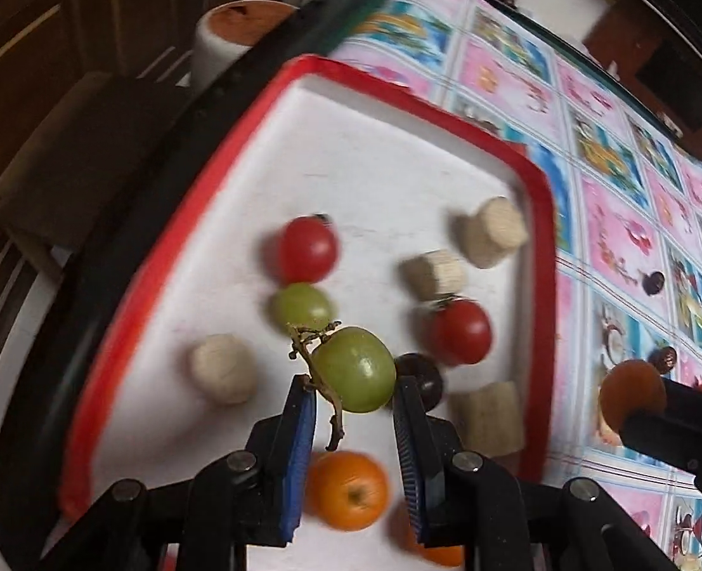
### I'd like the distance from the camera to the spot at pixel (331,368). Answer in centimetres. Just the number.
11.4

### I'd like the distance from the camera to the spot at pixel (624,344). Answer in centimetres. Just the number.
25.2

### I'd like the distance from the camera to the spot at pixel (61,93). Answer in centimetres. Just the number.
64.8

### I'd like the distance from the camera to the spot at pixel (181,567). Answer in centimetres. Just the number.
4.8

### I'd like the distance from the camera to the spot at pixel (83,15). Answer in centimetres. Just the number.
57.0

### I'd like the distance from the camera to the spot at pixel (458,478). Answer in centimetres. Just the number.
7.3

